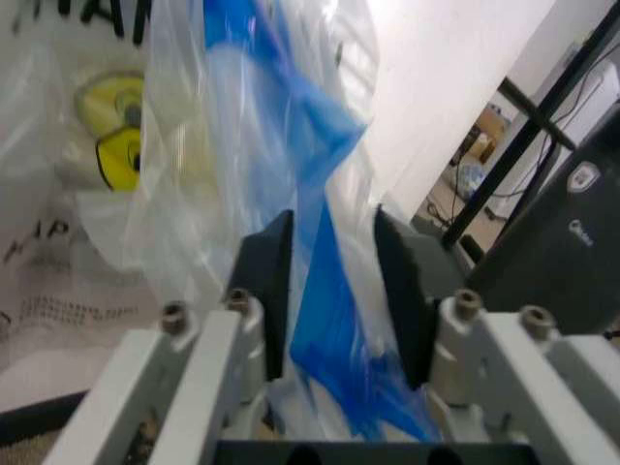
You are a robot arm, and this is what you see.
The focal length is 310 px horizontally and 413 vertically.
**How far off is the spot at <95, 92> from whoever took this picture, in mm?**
214 mm

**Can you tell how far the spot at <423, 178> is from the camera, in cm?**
56.1 cm

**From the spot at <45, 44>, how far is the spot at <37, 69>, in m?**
0.012 m

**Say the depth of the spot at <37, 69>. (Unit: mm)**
182 mm

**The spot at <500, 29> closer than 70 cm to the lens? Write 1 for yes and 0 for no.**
1

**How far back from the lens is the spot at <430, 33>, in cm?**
37.3 cm

